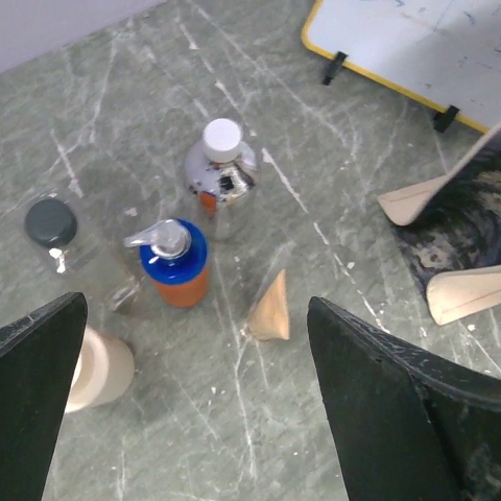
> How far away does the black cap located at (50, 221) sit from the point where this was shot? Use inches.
~11.4 inches.
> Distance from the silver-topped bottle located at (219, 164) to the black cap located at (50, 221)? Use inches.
~5.7 inches.
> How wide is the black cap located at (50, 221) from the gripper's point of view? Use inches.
~1.5 inches.
